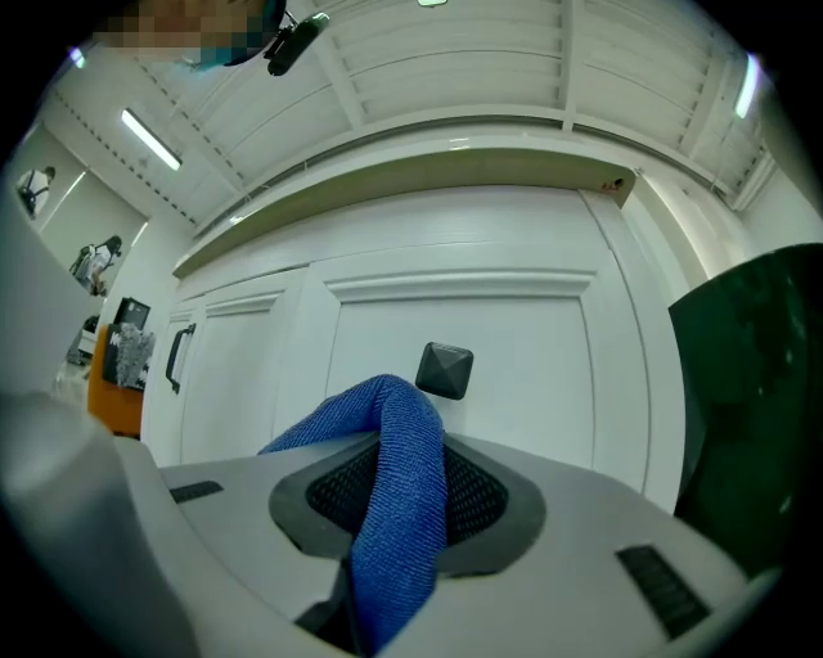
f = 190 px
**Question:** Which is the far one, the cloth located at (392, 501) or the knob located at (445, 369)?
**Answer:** knob

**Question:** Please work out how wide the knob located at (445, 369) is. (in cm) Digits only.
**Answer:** 2.9

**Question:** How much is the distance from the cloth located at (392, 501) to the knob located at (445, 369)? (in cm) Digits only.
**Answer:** 6.9

